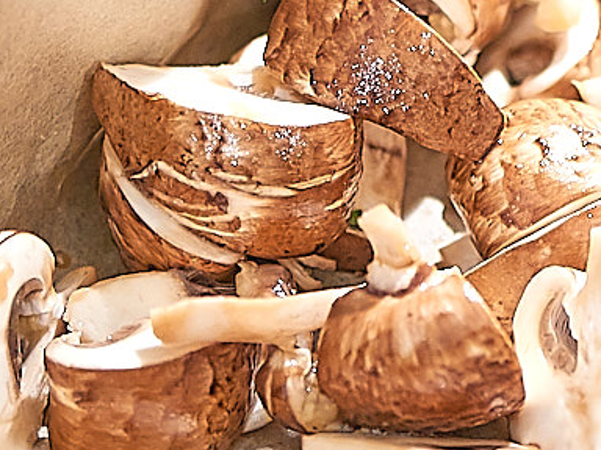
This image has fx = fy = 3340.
[INFO] the brown mushroom cap at pixel x=376, y=61 distance from lens: 44 cm
[INFO] the brown mushroom cap at pixel x=376, y=61 len: 3 cm
